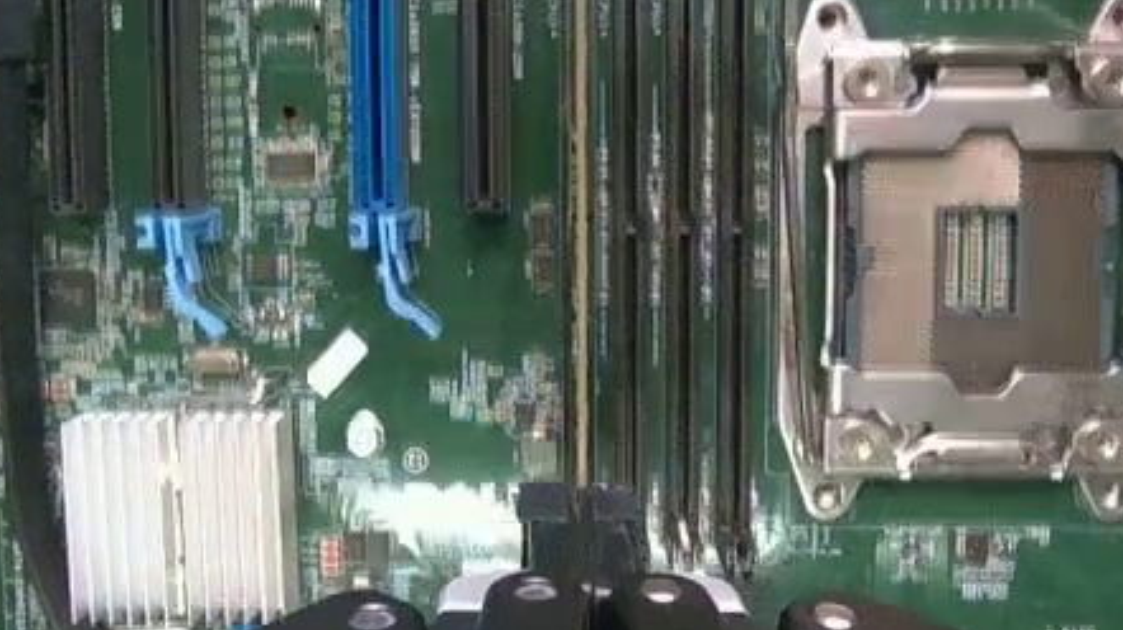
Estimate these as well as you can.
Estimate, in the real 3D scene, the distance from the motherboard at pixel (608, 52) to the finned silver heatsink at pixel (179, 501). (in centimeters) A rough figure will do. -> 12
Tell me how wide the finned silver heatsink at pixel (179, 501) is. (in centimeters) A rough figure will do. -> 4
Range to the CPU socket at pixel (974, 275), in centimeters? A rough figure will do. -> 19
